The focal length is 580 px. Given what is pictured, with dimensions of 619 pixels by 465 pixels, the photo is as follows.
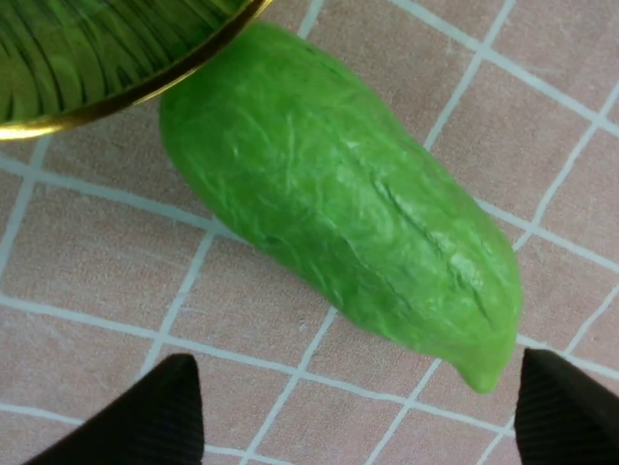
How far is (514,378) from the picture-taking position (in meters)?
0.229

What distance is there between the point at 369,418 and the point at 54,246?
0.407 feet

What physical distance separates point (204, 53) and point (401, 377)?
0.136 m

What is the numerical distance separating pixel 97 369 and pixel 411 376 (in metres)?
0.105

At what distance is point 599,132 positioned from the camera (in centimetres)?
18.0

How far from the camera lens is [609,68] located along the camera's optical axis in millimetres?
172

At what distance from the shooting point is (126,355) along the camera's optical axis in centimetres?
18.1

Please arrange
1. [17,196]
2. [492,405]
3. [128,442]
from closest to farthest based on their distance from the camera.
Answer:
[128,442], [17,196], [492,405]

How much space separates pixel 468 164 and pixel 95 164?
10.5 centimetres

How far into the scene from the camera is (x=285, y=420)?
0.677ft

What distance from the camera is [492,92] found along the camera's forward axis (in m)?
0.167

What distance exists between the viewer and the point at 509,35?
161mm

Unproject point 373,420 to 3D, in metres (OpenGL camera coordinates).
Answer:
(0.024, -0.070, -0.216)

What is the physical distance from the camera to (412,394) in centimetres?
21.4

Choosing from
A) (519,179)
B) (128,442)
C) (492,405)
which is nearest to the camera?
(128,442)

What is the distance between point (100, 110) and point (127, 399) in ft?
0.181

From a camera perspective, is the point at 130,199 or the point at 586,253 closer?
the point at 130,199

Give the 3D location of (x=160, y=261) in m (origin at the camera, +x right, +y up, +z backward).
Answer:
(-0.042, -0.008, -0.167)

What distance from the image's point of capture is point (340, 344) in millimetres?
196

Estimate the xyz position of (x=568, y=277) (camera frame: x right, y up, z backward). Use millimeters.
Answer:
(91, -16, -201)

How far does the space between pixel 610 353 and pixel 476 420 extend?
59 mm

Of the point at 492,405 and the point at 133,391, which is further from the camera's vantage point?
the point at 492,405

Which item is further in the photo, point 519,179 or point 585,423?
point 519,179
